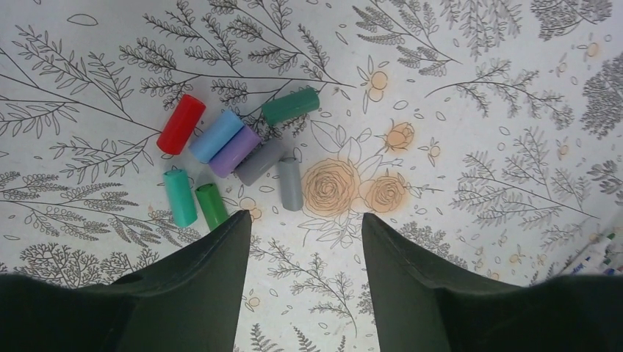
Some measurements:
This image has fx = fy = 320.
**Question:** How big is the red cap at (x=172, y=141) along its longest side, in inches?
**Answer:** Roughly 1.2 in.

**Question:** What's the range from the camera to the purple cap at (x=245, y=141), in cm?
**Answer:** Its depth is about 16.8 cm.

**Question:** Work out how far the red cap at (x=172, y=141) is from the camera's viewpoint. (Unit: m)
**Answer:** 0.158 m from the camera.

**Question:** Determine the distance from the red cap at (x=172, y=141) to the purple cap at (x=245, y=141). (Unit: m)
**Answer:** 0.036 m

